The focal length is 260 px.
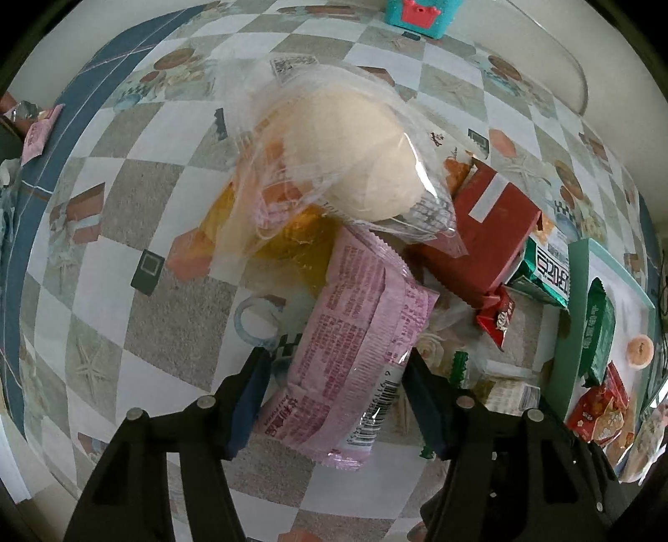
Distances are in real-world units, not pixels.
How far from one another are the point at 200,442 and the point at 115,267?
0.433 ft

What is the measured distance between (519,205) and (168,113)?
242mm

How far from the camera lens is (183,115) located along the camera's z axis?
0.442 feet

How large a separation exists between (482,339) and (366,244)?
0.310 ft

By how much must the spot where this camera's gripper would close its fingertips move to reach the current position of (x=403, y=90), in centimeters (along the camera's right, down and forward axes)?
(5.5, -18.6, 1.9)

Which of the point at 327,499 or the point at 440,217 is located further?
the point at 327,499

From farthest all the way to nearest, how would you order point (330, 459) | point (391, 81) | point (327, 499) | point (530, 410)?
point (391, 81) → point (327, 499) → point (330, 459) → point (530, 410)

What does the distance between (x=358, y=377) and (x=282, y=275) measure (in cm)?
6.5

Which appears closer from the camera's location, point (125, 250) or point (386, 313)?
point (386, 313)

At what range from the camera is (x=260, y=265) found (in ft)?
0.42

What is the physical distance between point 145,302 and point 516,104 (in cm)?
36.6

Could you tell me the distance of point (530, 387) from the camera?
0.11 m

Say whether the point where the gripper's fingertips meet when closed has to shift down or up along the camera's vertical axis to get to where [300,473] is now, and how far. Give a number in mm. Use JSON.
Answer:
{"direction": "down", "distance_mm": 70}

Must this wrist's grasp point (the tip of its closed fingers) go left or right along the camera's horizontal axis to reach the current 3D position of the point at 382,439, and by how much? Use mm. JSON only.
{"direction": "right", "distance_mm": 27}

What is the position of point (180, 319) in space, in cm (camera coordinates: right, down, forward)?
(-8.2, 1.8, 12.0)

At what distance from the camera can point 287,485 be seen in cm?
11.3

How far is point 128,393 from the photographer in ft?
0.36

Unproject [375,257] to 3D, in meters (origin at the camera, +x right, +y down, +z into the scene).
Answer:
(0.017, -0.011, 0.100)

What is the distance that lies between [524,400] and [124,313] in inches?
9.61

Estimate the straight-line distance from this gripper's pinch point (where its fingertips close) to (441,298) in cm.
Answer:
6.6

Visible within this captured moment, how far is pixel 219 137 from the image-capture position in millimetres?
134

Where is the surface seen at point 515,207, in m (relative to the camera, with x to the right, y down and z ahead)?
(0.088, -0.039, 0.097)

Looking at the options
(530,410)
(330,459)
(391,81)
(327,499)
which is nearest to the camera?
(530,410)

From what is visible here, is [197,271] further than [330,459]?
Yes

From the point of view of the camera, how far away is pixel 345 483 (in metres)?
0.12

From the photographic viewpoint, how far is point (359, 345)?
92 millimetres

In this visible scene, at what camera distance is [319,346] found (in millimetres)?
96
